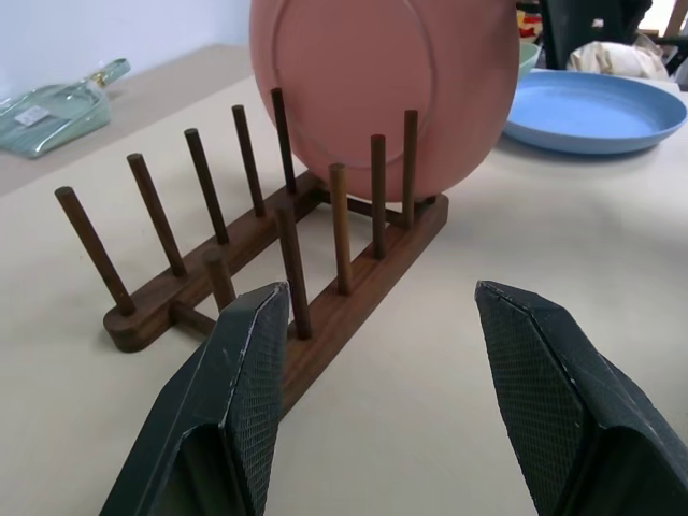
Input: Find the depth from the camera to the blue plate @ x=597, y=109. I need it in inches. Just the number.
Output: 18.4
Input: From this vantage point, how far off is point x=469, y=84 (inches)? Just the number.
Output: 8.7
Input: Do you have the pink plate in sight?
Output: yes
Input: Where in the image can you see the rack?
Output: x=269, y=258
